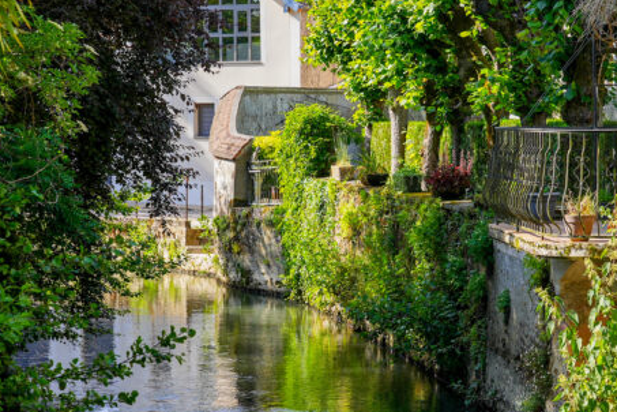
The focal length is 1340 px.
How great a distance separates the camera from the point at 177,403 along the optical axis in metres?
18.7

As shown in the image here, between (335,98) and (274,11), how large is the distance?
8216 mm

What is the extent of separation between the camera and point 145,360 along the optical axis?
1001 cm

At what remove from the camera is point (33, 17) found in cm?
1118

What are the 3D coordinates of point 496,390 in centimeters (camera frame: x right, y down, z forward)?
(246, 242, 1736)

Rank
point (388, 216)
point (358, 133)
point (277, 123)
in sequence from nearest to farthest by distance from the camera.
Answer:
point (388, 216) < point (358, 133) < point (277, 123)

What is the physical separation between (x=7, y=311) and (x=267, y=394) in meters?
12.0

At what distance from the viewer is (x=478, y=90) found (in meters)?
20.9

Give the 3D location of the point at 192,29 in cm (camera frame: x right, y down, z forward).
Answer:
(-142, -218, 1684)

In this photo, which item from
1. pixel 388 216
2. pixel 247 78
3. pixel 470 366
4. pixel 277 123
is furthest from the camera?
pixel 247 78

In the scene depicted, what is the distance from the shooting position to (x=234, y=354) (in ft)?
76.1

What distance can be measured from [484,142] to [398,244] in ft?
10.7

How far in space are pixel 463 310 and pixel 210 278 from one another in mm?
19216

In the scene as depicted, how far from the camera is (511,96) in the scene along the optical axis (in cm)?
1993

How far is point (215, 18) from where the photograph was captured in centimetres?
1850

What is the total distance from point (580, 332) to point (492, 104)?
7873mm

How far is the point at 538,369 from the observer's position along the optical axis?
1473cm

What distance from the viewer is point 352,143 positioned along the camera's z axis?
3466 cm

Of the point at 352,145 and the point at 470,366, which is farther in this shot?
the point at 352,145

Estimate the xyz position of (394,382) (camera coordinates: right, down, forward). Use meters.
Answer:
(1.31, 2.70, 20.43)

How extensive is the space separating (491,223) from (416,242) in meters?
4.32

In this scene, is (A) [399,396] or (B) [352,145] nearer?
(A) [399,396]

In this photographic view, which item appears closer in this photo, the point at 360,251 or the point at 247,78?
the point at 360,251
